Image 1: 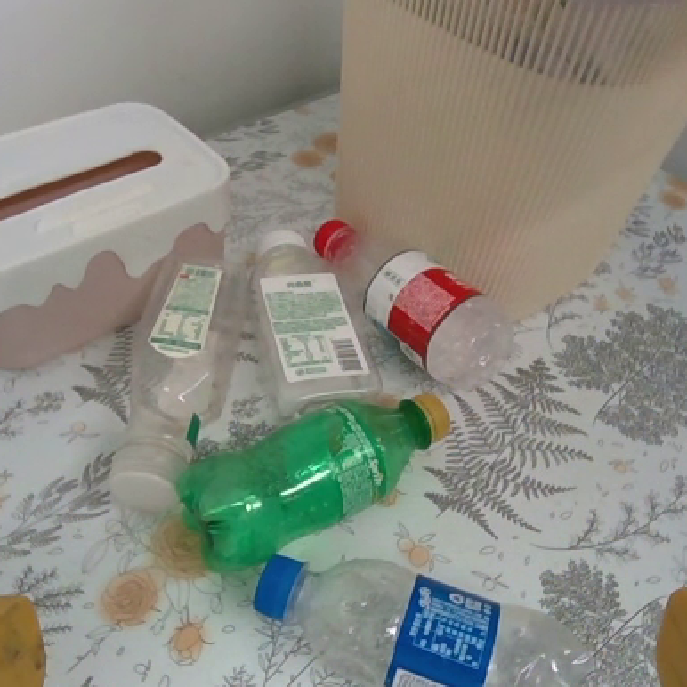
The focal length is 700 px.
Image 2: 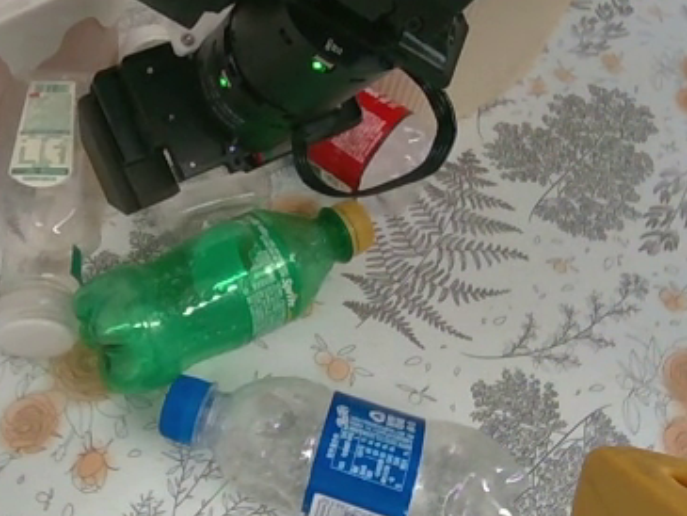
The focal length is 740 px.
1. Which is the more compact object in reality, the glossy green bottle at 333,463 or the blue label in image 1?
The blue label
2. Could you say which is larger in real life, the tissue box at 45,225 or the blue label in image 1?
The tissue box
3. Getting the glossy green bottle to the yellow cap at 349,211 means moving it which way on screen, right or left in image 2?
Right
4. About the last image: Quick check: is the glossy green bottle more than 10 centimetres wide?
No
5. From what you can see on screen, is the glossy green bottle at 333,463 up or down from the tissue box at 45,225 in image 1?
Down
